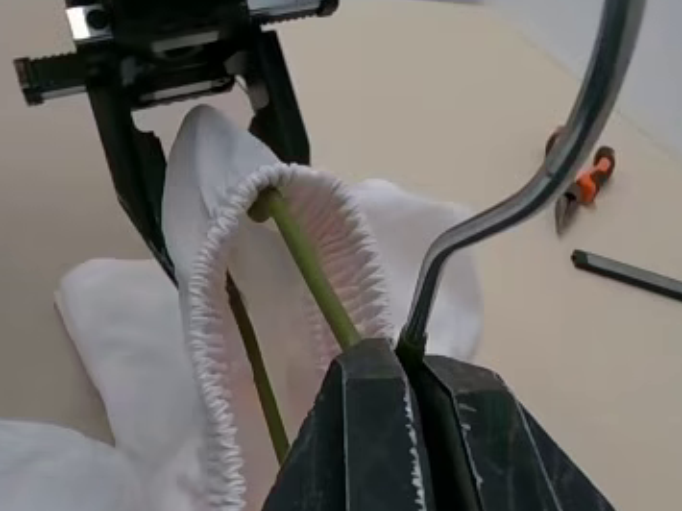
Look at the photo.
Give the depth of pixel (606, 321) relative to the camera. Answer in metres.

Approx. 0.45 metres.

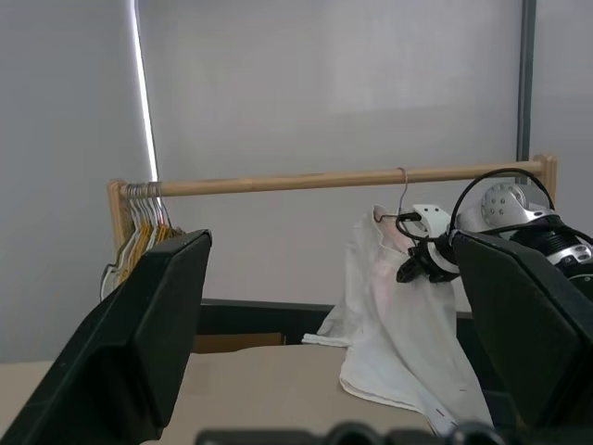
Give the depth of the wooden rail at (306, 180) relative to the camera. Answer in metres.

Approx. 0.72 metres.

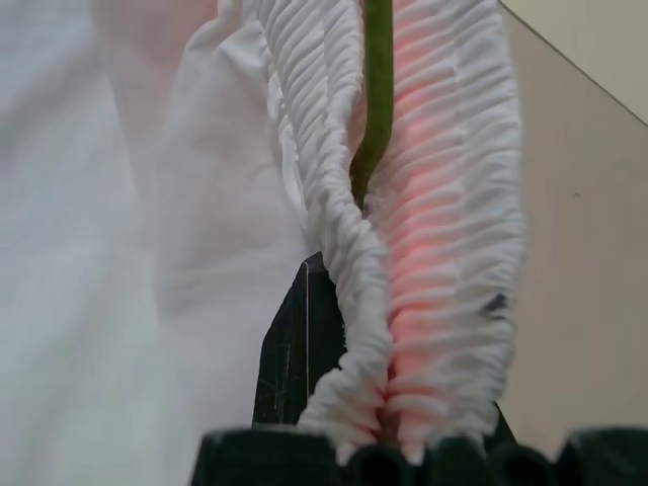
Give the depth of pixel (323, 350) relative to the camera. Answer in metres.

Approx. 0.07 metres.

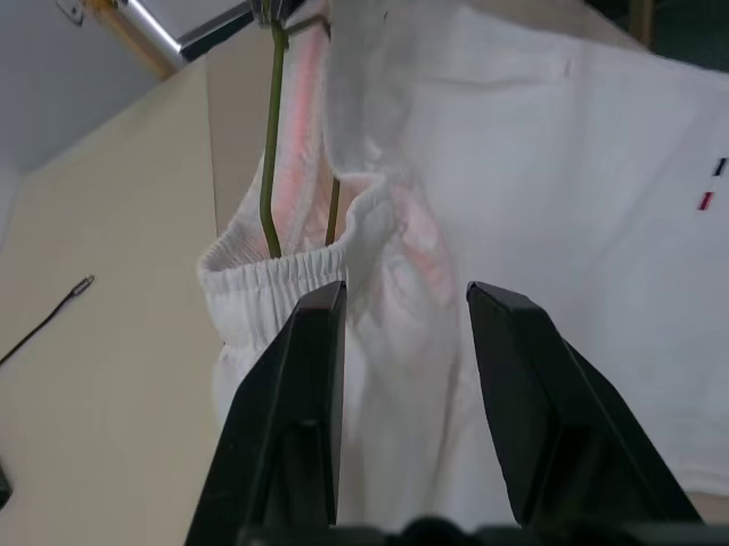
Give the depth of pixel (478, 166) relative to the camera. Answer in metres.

Approx. 0.31 metres.

